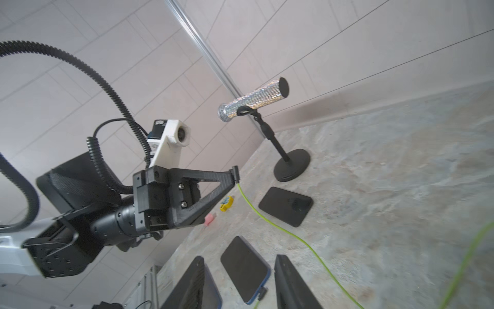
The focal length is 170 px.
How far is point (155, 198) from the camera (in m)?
0.215
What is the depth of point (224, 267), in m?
0.416
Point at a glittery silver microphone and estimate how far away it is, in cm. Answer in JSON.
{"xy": [275, 90], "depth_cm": 34.6}
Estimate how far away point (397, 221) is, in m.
0.249
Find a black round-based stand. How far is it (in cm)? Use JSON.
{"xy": [289, 170], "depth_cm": 48.9}
